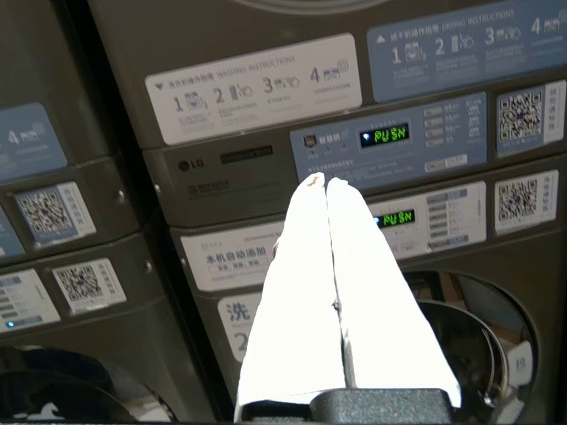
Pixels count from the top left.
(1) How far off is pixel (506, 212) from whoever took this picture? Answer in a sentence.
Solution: Seen from the camera, pixel (506, 212) lies at a depth of 62.7 cm.
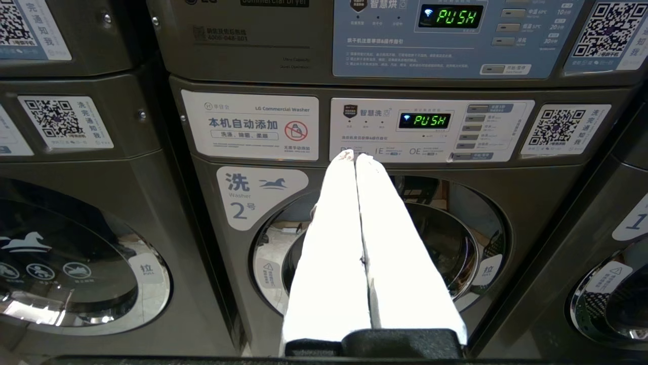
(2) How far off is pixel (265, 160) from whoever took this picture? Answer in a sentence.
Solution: Seen from the camera, pixel (265, 160) lies at a depth of 50.9 cm.
